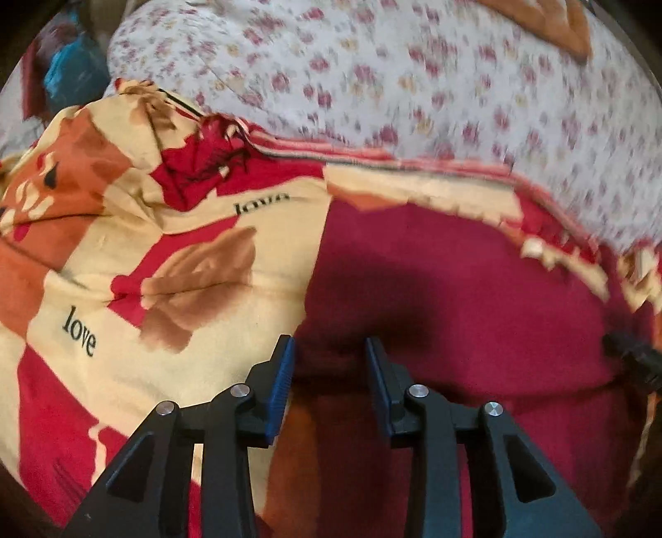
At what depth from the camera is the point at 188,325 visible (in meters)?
0.146

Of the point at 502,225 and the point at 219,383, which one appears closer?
the point at 219,383

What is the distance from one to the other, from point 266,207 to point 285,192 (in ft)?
0.103

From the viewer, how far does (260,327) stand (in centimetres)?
14.8

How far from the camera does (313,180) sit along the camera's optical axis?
257 millimetres

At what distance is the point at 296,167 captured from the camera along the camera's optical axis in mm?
278

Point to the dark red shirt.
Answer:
[455,298]

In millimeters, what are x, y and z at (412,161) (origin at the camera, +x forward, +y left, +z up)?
(282, -100, 144)

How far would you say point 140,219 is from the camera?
0.194 metres

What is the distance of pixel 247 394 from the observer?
7.2cm

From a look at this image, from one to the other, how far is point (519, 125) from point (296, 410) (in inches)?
16.25

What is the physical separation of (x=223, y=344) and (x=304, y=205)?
5.78 inches

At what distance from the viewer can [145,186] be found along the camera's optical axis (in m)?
0.199

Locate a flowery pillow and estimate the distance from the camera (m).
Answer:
(414, 83), 0.242 m

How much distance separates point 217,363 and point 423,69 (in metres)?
0.382

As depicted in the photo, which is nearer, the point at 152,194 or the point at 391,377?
the point at 391,377

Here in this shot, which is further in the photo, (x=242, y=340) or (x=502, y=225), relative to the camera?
(x=502, y=225)

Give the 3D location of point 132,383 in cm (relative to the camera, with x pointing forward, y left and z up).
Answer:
(11.5, 12.7, -6.8)

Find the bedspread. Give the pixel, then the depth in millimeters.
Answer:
(124, 257), 182 millimeters

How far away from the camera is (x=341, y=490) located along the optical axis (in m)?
0.092
